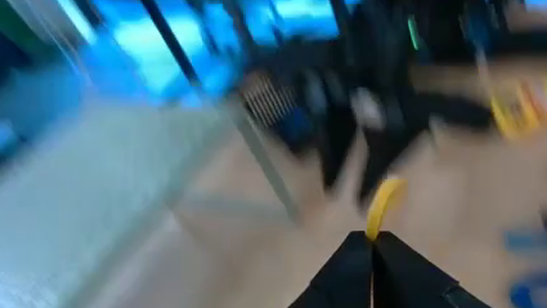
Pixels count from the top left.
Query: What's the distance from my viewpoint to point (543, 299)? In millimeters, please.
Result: Roughly 289 mm
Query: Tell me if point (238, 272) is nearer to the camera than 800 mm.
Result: Yes
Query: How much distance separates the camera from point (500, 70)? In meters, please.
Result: Roughly 0.531 m
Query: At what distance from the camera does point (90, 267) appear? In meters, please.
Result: Roughly 0.285 m
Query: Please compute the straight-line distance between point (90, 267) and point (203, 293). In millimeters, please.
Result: Roughly 172 mm
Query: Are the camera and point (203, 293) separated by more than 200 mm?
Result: Yes
